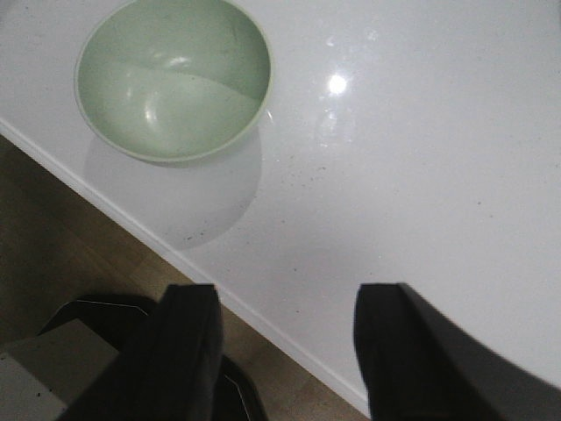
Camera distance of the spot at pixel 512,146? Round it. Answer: Close to 0.34m.
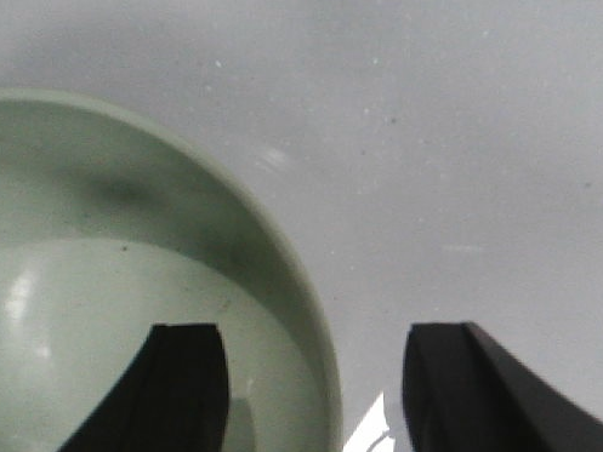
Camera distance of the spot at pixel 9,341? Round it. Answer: Close to 0.18m.
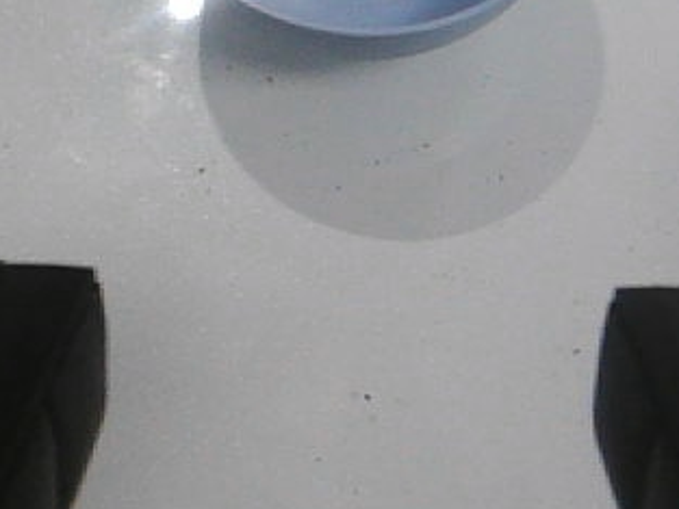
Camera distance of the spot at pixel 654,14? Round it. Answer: Close to 0.35m.
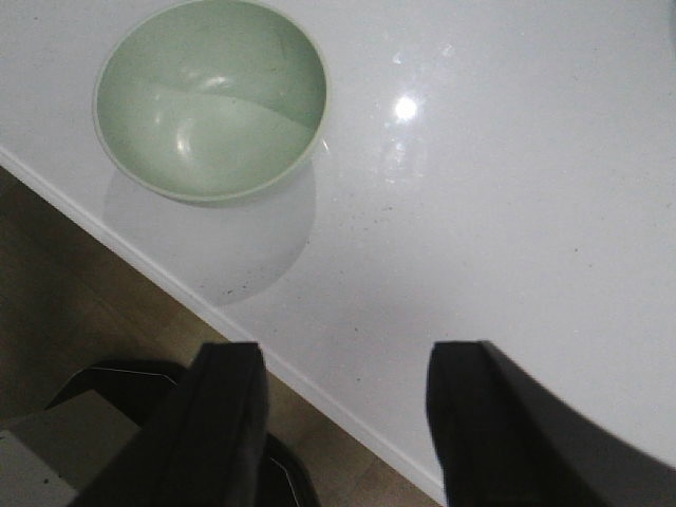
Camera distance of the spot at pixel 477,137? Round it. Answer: Close to 0.35m.
